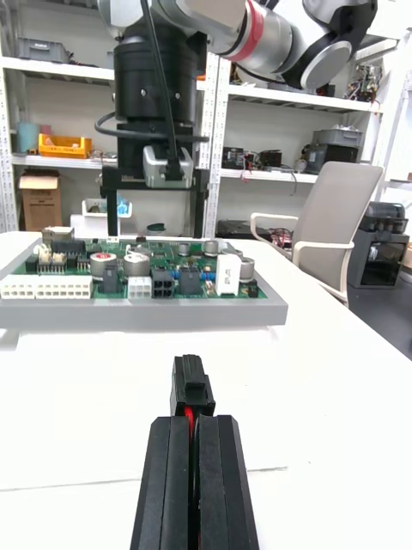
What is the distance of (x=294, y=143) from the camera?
2.863 m

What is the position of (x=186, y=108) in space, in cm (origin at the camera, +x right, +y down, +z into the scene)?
(-1.7, -17.3, 35.0)

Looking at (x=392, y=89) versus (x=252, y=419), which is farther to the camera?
(x=392, y=89)

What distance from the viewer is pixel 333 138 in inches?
101.30

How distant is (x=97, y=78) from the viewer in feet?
7.134

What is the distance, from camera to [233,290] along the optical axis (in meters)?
0.224

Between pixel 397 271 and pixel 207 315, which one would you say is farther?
pixel 397 271

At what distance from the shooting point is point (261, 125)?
277.1 cm

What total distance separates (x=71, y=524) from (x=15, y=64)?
258.5 centimetres

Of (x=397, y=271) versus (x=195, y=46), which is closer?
(x=195, y=46)

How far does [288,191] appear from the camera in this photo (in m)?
2.917

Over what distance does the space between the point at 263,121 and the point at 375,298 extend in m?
1.655

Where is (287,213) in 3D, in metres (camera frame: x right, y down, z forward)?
(0.754, -0.535, 2.997)

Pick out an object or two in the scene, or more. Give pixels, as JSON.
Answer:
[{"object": "red ring", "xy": [255, 29]}]

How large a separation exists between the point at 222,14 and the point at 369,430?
0.436 metres

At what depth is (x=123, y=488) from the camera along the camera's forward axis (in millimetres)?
247

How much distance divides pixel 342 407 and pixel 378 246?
2.504 metres

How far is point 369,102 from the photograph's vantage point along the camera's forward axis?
2.602 meters
